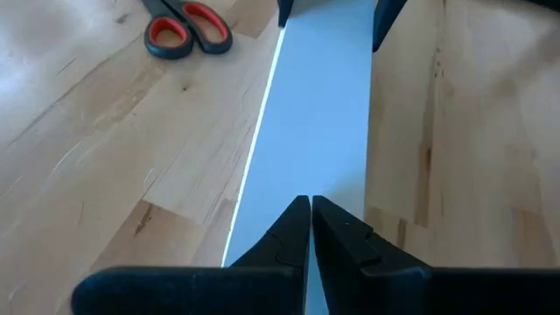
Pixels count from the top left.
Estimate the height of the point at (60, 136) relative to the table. 0.0 centimeters
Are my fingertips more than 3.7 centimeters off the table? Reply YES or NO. YES
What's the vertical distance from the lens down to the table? 16.4 centimeters
